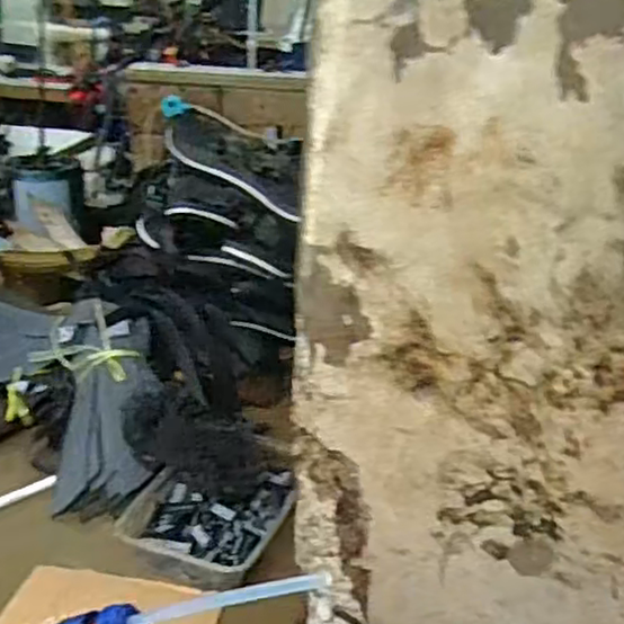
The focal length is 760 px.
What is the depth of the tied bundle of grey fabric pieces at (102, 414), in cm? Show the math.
Opposite edges: (134, 321), (96, 513)
Real size ≈ 19.2 cm
Size in the image = √((134 - 96)² + (513 - 321)²) = 196 px
Distance from the camera = focal length × real size / size in the image = 760 × 19.2 / 196 = 74.4 cm
